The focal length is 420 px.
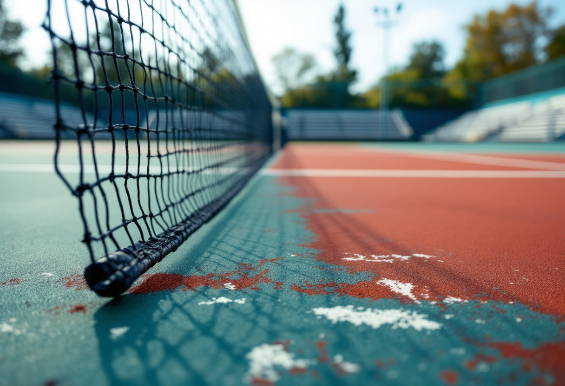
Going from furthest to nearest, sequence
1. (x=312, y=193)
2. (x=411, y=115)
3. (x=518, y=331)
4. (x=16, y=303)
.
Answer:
(x=411, y=115)
(x=312, y=193)
(x=16, y=303)
(x=518, y=331)

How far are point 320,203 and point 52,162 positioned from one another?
14.6ft

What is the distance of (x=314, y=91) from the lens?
23.1m

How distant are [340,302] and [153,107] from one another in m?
14.3

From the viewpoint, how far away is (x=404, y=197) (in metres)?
2.59

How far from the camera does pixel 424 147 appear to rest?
13.9 meters

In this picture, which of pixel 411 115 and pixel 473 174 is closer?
pixel 473 174

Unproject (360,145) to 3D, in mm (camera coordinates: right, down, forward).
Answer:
(3438, -2104, 18391)

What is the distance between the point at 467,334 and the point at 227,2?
9.50 ft

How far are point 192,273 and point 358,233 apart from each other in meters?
0.74

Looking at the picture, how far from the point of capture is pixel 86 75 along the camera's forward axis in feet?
71.3

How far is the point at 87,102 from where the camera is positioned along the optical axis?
16.2m

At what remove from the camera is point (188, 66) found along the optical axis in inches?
76.3

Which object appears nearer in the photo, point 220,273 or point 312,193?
point 220,273

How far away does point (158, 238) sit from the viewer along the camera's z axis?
1201mm

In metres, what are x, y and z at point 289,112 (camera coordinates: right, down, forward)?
(0.37, -4.48, 23.02)

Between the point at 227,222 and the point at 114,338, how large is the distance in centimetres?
107

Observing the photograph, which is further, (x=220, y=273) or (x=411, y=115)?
(x=411, y=115)

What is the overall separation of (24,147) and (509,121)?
16.5 meters

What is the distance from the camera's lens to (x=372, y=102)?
76.7 ft

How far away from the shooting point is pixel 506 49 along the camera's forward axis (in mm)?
29438

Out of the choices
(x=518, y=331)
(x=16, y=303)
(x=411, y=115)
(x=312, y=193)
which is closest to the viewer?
(x=518, y=331)

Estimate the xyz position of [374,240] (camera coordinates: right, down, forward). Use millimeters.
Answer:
(331, 170, 1500)
